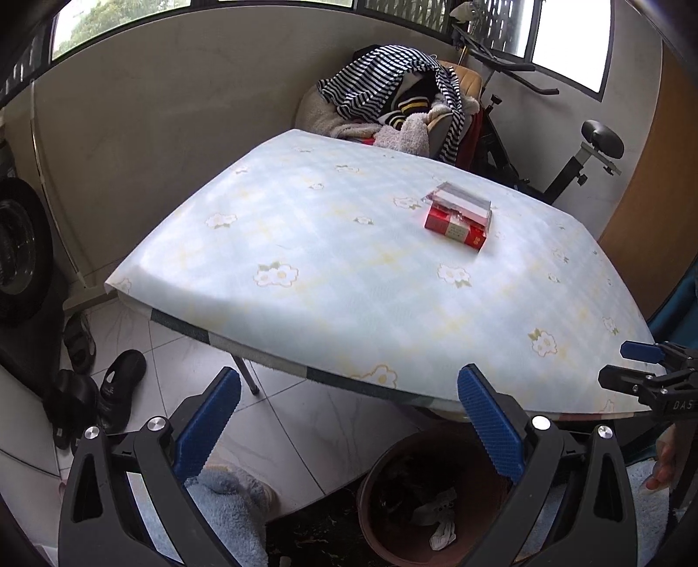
The table at (x=349, y=270) vs the surface at (x=527, y=121), which is nearer the lens?
The table at (x=349, y=270).
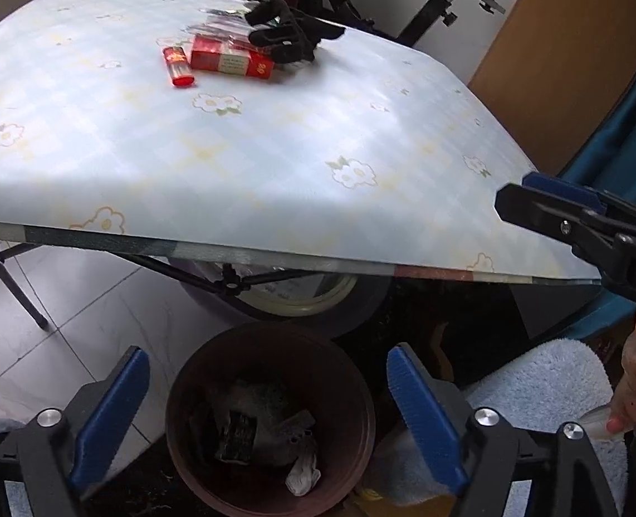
The surface at (x=463, y=62) vs the brown bin at (x=178, y=418), which is nearer the lens?
The brown bin at (x=178, y=418).
